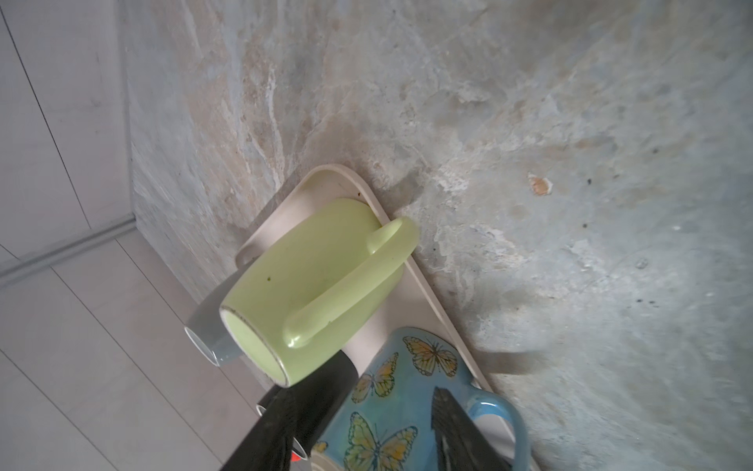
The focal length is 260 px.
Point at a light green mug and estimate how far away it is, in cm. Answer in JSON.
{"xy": [310, 291], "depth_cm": 14.0}
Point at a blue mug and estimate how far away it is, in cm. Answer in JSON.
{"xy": [377, 435], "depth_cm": 16.1}
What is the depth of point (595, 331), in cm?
14.5
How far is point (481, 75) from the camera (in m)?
0.118
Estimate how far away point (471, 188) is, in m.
0.145
